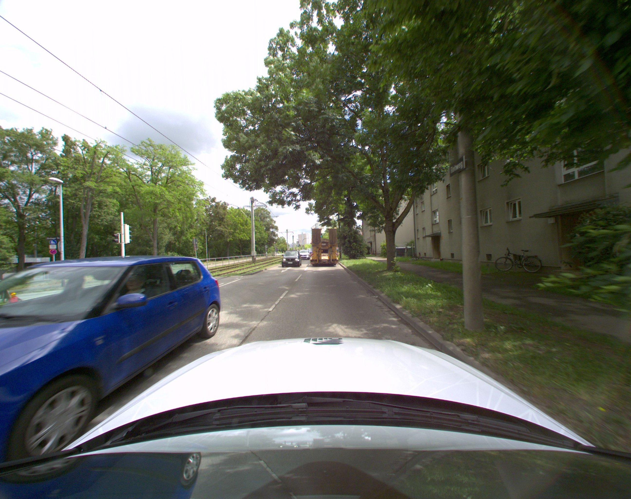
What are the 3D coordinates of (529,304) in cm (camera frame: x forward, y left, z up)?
(531, -470, -126)

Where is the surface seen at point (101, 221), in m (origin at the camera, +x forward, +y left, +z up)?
(28.08, 25.97, 3.15)

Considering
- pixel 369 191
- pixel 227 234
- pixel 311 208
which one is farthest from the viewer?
pixel 227 234

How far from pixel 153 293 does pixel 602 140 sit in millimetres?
4724

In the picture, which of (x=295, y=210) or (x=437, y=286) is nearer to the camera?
(x=437, y=286)

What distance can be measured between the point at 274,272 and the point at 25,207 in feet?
102

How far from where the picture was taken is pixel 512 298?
5.97m

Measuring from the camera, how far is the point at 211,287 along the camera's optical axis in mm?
4223

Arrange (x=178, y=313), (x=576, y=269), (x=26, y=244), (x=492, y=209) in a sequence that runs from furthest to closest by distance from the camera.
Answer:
(x=26, y=244)
(x=492, y=209)
(x=178, y=313)
(x=576, y=269)

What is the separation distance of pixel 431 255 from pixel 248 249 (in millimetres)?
54130

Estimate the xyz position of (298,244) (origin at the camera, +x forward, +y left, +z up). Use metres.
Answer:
(56.85, 5.14, 0.77)

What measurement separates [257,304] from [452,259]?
17415 millimetres

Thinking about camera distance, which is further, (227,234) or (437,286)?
(227,234)

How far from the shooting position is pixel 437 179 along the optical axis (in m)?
5.43

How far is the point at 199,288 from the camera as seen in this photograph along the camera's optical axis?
12.6 ft

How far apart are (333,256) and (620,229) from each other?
1925cm

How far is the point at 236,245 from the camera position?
69759mm

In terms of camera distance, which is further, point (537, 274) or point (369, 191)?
point (369, 191)

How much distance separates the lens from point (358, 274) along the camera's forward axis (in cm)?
1281

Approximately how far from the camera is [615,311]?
1.72 meters

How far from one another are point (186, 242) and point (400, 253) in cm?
3325

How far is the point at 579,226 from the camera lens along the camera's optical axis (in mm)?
1969

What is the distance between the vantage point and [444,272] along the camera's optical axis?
40.5 ft
